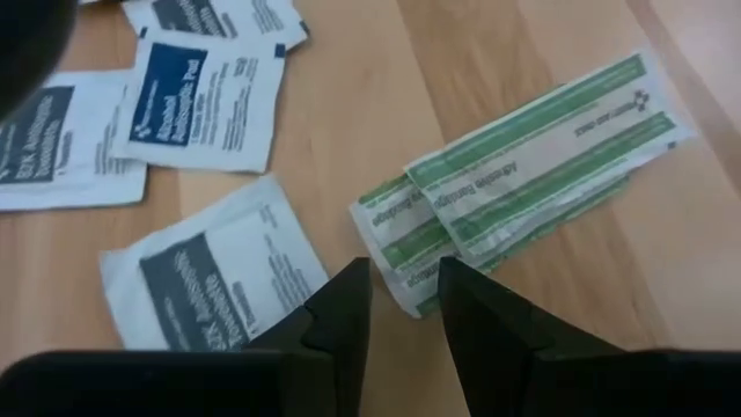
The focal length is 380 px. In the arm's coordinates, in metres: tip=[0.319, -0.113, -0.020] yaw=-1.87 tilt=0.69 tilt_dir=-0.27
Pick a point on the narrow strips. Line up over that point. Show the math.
Narrow strips: pixel (527, 162)
Where the gripper would land: (407, 277)
Offset right in the image ≈ 0.035 m
Offset up in the image ≈ 0.031 m
Image right, in the arm's axes = (cos(yaw), sin(yaw)) = (cos(-1.87), sin(-1.87)) = (-0.295, -0.956)
Image up, in the arm's axes = (-sin(yaw), cos(yaw)) = (0.956, -0.295)
Move = offset right × image right + offset up × image up = 0.035 × (-0.295, -0.956) + 0.031 × (0.956, -0.295) = (0.019, -0.043) m
Target = tip + move = (0.319, -0.113) + (0.019, -0.043) = (0.338, -0.156) m
Distance to move = √(0.019² + (-0.043)²) = 0.047 m
Lined up before the move (within 0.02 m)? 0.047 ≥ 0.02, so no
